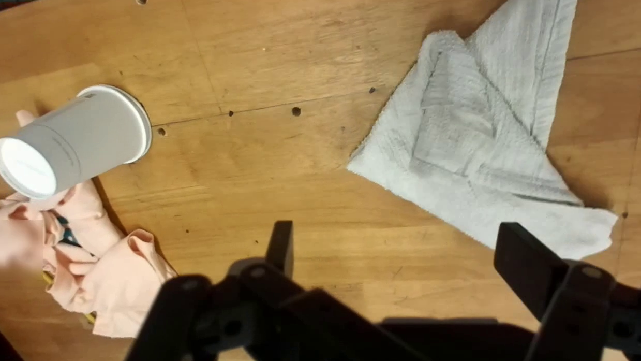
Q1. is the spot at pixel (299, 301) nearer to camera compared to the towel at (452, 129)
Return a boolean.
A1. True

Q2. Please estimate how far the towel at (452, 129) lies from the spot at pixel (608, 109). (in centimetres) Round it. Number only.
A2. 12

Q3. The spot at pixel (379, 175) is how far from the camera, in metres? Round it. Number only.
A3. 0.37

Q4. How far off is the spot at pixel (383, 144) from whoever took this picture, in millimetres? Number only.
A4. 364

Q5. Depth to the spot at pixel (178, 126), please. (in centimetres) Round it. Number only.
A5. 42

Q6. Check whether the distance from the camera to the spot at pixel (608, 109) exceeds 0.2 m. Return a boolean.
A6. True

